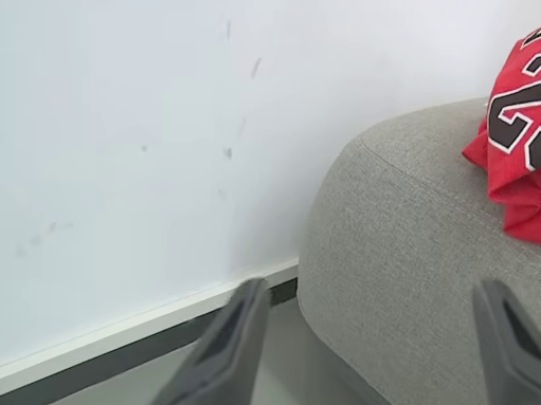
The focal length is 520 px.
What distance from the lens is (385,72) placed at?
66.3 centimetres

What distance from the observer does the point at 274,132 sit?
1.962ft

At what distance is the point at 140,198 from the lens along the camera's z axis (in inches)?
21.06

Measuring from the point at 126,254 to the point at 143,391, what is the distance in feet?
0.539

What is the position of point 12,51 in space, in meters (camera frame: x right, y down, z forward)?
(-0.185, -0.108, 0.425)

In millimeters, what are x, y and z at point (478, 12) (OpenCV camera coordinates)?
(291, -269, 716)

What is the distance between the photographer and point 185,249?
59.3cm

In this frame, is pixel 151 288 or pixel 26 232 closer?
pixel 26 232

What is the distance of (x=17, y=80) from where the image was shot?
1.428ft

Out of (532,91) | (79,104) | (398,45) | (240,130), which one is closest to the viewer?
(532,91)

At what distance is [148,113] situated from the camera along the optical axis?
50.7cm

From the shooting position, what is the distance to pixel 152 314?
23.49 inches

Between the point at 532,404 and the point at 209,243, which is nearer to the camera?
the point at 532,404

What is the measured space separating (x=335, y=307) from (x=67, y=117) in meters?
0.287

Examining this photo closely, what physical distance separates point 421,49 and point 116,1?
1.292ft

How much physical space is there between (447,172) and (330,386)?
0.321 m

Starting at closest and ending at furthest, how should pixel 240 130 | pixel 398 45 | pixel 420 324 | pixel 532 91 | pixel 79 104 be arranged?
pixel 532 91, pixel 420 324, pixel 79 104, pixel 240 130, pixel 398 45

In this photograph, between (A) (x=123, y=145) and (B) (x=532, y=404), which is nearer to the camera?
(B) (x=532, y=404)

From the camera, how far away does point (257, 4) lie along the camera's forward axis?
0.523 m

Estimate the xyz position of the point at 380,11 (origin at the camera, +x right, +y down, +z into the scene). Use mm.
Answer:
(130, -222, 613)

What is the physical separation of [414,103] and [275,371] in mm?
414

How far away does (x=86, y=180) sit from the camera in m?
0.497

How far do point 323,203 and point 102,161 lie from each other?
203 mm
